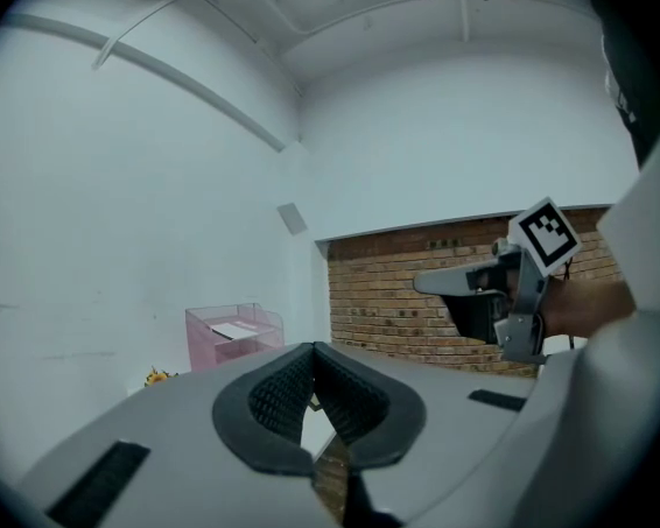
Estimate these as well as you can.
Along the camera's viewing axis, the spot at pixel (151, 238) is 44 centimeters out.
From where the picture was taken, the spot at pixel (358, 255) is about 116 centimeters away.
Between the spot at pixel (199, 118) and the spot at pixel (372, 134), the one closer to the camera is the spot at pixel (199, 118).
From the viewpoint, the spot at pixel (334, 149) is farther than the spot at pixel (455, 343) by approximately 25 centimeters.
